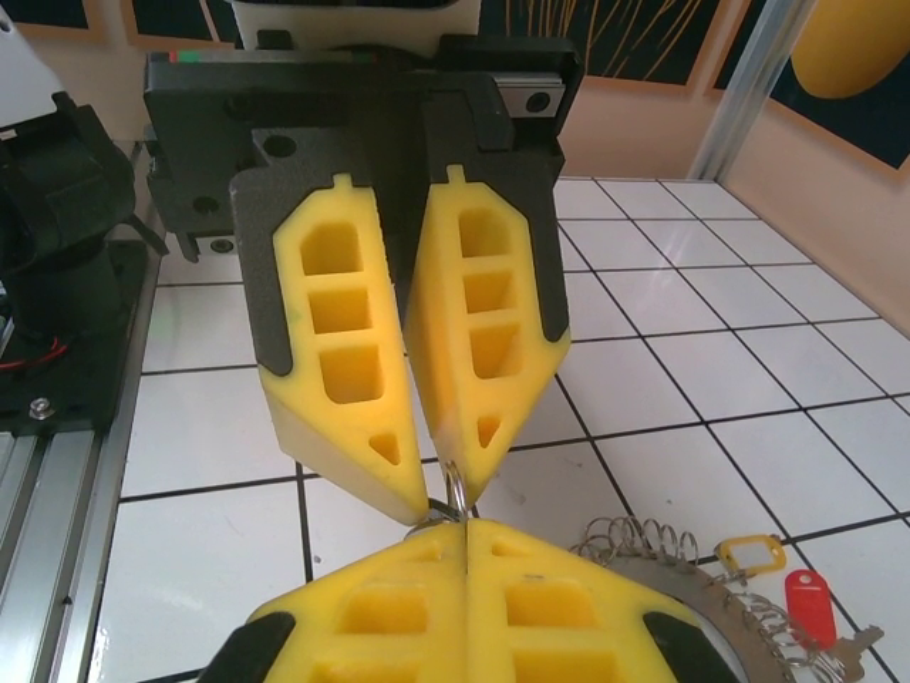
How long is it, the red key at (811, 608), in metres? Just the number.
0.04
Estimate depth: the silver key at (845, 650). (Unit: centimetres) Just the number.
31
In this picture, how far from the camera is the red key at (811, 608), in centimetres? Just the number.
32
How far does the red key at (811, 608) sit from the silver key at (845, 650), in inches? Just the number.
1
